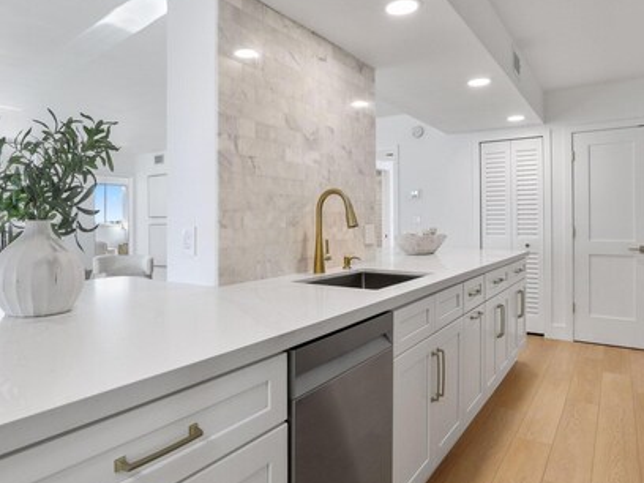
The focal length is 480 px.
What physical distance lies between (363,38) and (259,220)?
113cm

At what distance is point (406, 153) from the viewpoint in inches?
217

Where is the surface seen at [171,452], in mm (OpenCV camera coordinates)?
(-254, 352, 785)

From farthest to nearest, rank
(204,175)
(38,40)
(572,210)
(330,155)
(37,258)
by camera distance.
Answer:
(572,210) > (38,40) > (330,155) > (204,175) > (37,258)

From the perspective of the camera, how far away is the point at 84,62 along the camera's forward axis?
11.6ft

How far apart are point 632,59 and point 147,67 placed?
3686 mm

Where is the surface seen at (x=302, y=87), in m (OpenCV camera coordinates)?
(-0.10, -0.72, 2.26)

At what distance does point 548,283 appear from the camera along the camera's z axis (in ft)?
15.7

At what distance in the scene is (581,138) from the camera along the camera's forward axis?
4.62m

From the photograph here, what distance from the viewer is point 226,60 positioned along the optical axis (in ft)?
5.95

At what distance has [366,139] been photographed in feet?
9.42

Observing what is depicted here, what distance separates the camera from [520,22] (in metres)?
3.12

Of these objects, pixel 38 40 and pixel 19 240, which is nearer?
pixel 19 240

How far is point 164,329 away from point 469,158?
457cm

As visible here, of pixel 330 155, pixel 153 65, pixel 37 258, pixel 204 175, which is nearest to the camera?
pixel 37 258

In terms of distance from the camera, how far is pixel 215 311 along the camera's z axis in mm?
1280

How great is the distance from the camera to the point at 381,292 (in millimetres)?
1658

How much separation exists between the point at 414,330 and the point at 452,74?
6.35 ft

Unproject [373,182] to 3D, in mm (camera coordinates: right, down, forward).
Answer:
(293, -356, 2945)

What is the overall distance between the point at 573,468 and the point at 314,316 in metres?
1.77

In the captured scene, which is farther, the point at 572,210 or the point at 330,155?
the point at 572,210

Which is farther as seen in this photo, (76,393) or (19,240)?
(19,240)

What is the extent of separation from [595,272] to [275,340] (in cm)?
439
